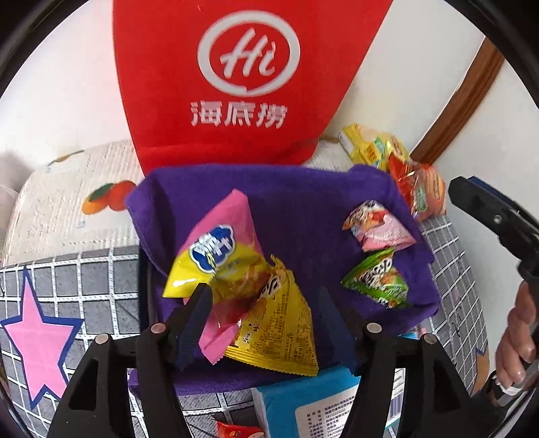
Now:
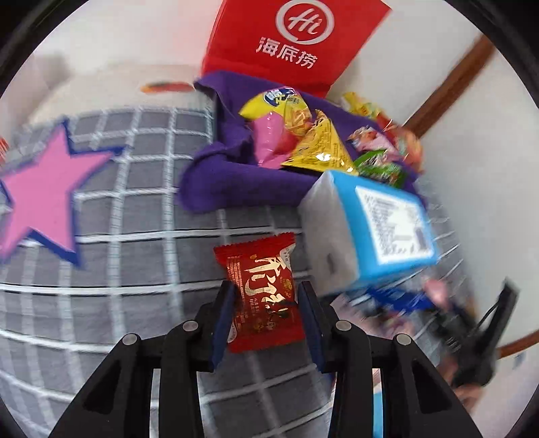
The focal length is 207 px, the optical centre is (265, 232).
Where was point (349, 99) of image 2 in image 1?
[351, 136]
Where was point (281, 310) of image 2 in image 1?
out of view
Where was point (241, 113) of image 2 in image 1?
[165, 293]
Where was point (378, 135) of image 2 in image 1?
[386, 217]
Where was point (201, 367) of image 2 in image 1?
on the gripper
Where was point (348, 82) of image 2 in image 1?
[349, 108]
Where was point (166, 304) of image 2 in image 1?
out of view
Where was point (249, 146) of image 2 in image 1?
hidden
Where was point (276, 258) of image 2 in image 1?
out of view
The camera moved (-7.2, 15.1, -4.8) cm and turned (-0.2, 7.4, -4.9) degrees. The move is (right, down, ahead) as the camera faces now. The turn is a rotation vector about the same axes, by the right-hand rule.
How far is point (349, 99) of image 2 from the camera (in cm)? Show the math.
Same point in image 1: (351, 136)
Lens distortion: too large to triangulate
Depth ≈ 38.1 cm
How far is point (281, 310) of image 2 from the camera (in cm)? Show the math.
Same point in image 1: out of view, so can't triangulate
Depth ≈ 10.0 cm
